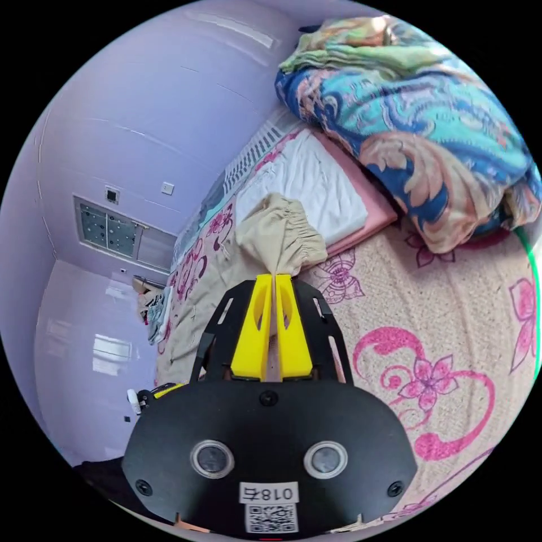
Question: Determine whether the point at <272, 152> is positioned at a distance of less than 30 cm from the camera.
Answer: Nope.

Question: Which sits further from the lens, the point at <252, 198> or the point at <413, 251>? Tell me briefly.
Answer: The point at <252, 198> is further.

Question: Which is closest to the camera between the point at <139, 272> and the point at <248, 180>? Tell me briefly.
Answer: The closer one is the point at <248, 180>.

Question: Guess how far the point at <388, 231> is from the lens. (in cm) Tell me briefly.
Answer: It's about 16.3 cm away.

